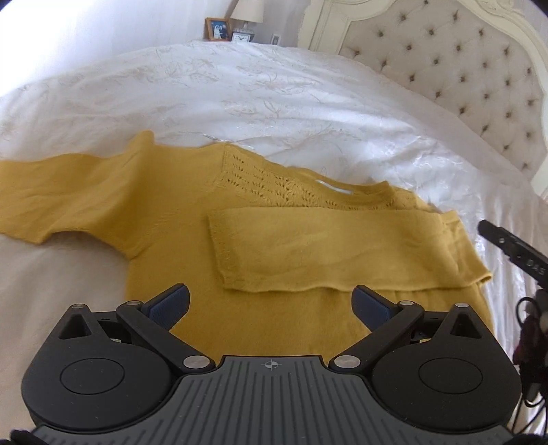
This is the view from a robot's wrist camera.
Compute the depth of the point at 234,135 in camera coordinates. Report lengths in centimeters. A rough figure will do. Somewhere near 32 centimeters.
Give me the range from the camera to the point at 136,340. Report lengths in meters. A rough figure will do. Roughly 0.07 meters.
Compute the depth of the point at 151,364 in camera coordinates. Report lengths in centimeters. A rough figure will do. Approximately 6 centimeters.
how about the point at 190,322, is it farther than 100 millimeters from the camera Yes.
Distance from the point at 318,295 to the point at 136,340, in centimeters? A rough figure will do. My estimate is 16 centimeters.
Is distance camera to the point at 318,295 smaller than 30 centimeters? Yes.
